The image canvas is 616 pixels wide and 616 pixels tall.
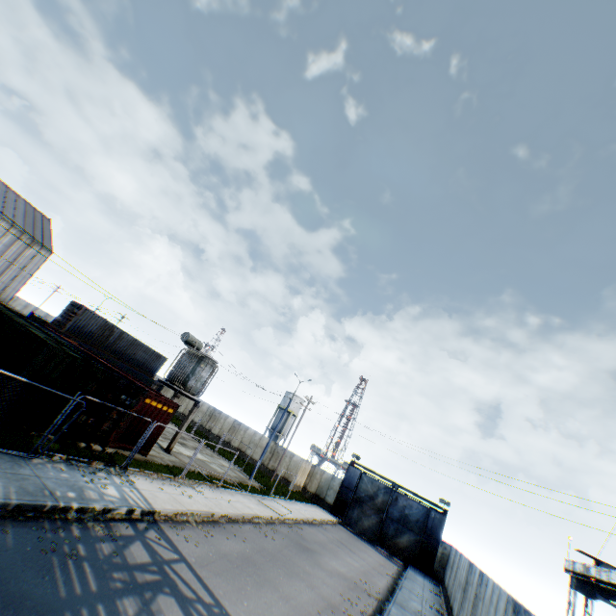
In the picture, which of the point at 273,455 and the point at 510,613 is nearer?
the point at 510,613

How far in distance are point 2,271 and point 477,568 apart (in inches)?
2331

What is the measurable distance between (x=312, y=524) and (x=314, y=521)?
5.31 ft

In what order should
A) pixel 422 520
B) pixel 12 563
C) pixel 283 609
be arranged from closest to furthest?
pixel 12 563, pixel 283 609, pixel 422 520

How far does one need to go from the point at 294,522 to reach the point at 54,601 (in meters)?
19.3

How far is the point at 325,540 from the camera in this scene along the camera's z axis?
21.7 meters

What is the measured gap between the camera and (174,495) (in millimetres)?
13422

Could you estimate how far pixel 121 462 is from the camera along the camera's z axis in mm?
13930

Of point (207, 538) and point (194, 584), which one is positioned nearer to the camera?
point (194, 584)

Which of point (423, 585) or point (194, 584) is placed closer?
point (194, 584)

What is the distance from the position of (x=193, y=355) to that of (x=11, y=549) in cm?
1536

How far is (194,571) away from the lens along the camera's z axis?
29.5 feet

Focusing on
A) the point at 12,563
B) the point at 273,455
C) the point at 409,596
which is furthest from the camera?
the point at 273,455

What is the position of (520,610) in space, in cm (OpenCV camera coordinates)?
(498, 710, 722)

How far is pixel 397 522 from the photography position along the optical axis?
3275 cm

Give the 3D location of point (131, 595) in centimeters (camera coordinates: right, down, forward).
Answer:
(-386, 627, 672)

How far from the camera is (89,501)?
9.05 meters

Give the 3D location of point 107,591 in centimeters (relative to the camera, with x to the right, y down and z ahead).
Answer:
(-421, 595, 646)

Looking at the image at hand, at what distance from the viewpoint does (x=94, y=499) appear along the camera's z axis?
9.39 metres

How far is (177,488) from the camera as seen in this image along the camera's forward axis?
1449 cm

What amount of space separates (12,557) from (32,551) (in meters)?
0.47

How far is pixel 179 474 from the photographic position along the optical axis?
1680cm

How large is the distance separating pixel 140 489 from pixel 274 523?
10183 mm
